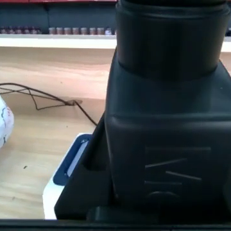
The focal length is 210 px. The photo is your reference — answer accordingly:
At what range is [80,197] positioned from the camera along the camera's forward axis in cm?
7.1

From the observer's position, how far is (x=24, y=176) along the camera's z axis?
34.1cm

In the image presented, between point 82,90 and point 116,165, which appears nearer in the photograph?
point 116,165

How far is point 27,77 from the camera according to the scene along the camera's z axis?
64.3 cm

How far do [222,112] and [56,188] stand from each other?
215mm

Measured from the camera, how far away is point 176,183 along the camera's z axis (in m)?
0.064

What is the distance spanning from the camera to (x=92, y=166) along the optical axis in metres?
0.084

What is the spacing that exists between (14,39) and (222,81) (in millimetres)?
518

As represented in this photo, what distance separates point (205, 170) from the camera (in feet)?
0.196

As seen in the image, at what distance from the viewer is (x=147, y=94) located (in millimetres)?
58

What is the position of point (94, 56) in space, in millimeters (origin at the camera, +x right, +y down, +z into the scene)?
(-53, -155, 560)

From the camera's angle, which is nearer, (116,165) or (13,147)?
(116,165)

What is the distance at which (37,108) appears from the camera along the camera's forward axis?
579mm

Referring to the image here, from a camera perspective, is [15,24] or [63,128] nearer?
[63,128]

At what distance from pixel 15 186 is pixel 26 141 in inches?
5.15

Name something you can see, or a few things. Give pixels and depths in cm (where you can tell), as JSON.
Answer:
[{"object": "black bottle", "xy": [173, 127], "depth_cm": 5.2}, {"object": "scanner", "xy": [67, 173]}]

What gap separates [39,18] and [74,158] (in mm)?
2028

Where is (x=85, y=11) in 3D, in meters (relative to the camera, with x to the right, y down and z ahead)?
(-0.261, -0.905, 1.868)
